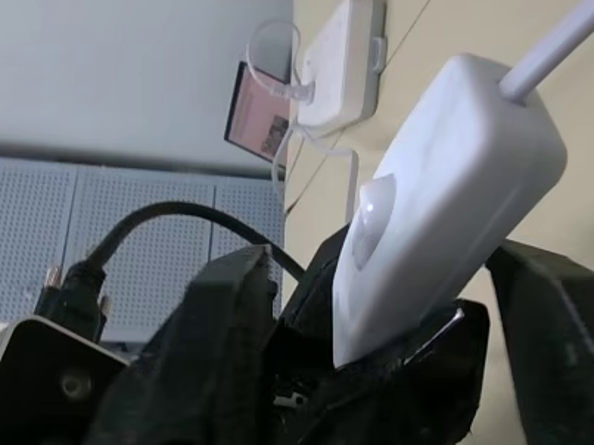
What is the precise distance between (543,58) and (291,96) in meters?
0.45

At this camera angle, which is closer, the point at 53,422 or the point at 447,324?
the point at 447,324

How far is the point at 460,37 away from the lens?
286mm

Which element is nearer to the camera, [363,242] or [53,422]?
[363,242]

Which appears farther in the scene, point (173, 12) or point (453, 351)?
point (173, 12)

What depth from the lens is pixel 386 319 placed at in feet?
0.28

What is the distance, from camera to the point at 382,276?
8.0cm

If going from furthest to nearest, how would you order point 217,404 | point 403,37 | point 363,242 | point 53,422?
1. point 403,37
2. point 53,422
3. point 363,242
4. point 217,404

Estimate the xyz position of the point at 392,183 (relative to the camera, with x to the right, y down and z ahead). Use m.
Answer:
(0.014, -0.006, 0.084)

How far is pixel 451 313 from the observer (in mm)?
79

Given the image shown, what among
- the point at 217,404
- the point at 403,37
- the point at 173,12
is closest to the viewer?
the point at 217,404

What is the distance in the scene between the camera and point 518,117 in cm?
6.8

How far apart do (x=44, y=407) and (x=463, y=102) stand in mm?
115

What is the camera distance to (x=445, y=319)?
0.08 m

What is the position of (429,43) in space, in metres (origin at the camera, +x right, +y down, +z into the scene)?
(0.076, -0.102, 0.326)

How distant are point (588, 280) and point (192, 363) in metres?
0.05

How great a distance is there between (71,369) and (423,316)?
9.8cm

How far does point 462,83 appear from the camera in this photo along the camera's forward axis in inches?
2.90

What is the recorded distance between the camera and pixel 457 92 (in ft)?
0.24

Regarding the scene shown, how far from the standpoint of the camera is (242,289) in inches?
2.95

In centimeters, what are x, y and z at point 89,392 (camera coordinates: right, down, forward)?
(-5.1, 4.2, 14.5)
